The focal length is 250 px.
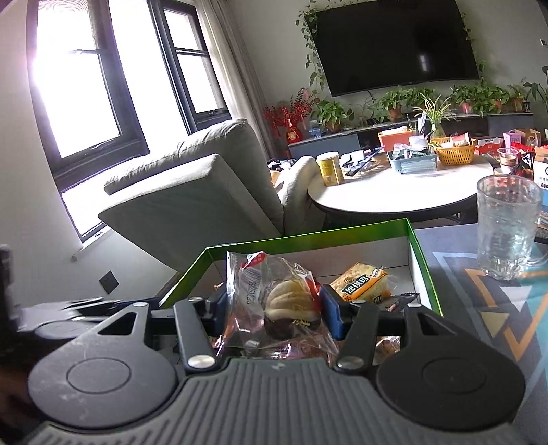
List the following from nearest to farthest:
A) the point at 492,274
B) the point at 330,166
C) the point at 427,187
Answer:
1. the point at 492,274
2. the point at 427,187
3. the point at 330,166

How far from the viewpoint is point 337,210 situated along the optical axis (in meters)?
0.75

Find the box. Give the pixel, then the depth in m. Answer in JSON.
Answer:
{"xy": [343, 233], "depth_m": 0.293}

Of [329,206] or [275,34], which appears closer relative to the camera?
[329,206]

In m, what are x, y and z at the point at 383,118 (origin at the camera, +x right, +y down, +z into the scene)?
(0.971, -0.995, 2.033)

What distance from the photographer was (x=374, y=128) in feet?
6.77

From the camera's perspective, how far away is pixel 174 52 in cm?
160.5

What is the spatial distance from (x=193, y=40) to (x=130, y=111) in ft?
4.21

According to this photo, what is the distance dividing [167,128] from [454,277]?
6.274ft

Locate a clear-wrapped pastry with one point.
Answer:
(288, 308)

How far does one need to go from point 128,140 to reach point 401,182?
1448 mm

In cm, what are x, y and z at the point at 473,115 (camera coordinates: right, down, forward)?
(178.4, -100.7, 161.9)

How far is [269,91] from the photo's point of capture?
2.39 m

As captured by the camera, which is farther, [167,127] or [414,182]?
[167,127]

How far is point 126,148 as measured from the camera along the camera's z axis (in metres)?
1.26

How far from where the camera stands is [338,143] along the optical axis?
225.8 cm

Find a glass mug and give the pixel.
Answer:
(507,226)

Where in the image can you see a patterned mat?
(497, 308)

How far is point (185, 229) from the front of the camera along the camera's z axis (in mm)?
727

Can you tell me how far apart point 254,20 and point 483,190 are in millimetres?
2819

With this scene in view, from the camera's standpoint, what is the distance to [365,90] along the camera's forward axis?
6.867ft
